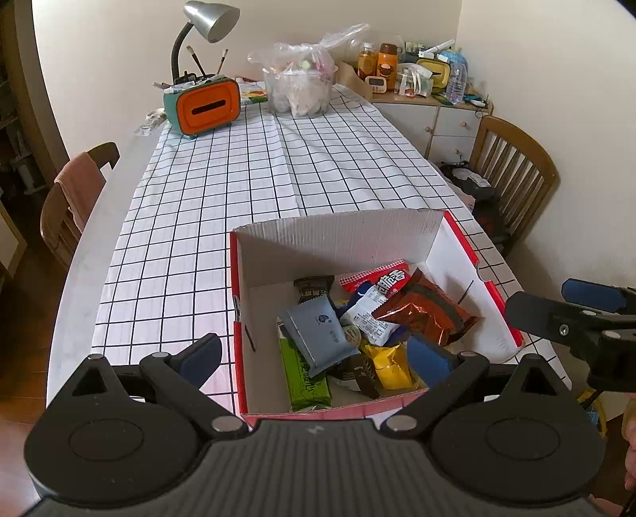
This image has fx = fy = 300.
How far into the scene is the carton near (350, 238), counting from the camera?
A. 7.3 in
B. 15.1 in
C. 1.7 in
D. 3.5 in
B
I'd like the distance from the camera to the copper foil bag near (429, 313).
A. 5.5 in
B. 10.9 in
B
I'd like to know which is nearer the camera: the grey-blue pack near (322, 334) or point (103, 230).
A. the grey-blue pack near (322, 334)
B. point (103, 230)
A
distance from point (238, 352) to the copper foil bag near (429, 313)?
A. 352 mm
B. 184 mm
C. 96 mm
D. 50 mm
B
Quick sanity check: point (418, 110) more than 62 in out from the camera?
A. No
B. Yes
A
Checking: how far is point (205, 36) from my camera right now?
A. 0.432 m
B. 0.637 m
B
